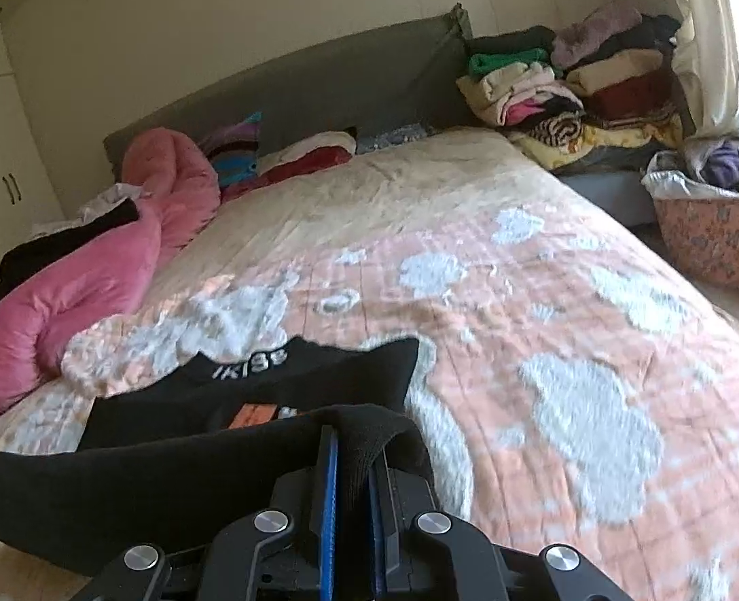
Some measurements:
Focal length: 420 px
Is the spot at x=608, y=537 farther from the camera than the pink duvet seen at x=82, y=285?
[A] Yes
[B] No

B

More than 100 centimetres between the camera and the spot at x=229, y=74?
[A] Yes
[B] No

A

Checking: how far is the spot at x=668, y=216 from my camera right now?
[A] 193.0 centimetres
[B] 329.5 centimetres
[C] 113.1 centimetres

C

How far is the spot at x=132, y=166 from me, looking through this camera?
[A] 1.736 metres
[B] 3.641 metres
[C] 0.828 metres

A

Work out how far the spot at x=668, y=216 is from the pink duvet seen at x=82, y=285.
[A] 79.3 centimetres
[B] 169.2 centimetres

B

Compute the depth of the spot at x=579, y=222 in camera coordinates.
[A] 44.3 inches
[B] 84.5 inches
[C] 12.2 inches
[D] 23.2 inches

D

